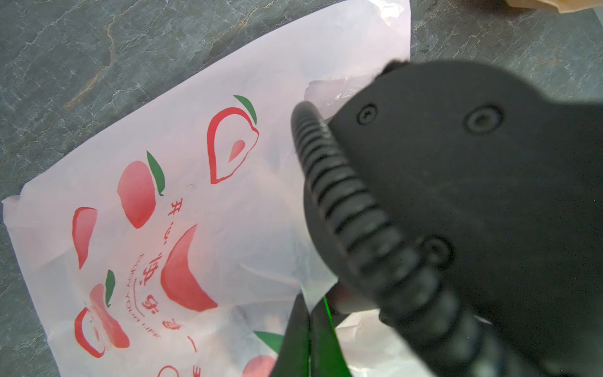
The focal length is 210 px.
Query: Can you see whether the spot at pixel 322,344 or the spot at pixel 453,20 is farther from the camera?
Result: spot at pixel 453,20
Query: Of the spot at pixel 126,35 and the spot at pixel 296,343, which has the smaller depth?
Result: spot at pixel 296,343
Query: How far does the camera sit from the spot at pixel 290,305 in mm? Just the number.
Result: 218
